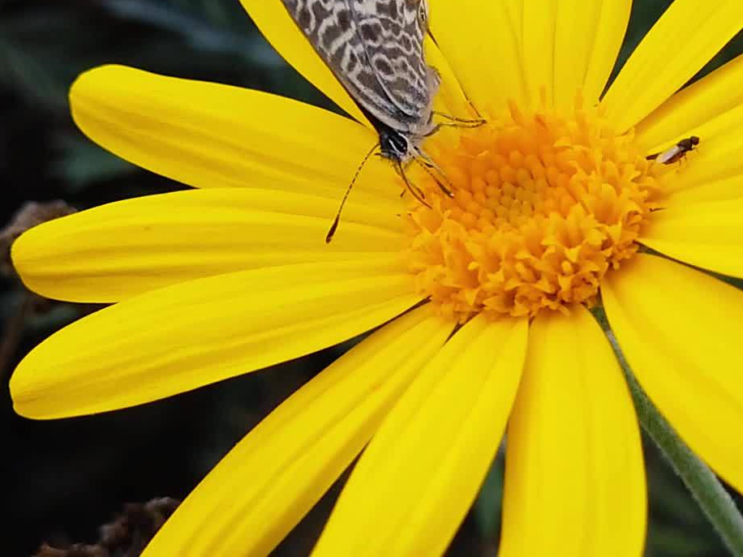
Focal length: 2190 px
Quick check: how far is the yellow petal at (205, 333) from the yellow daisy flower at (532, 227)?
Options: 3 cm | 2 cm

2 cm

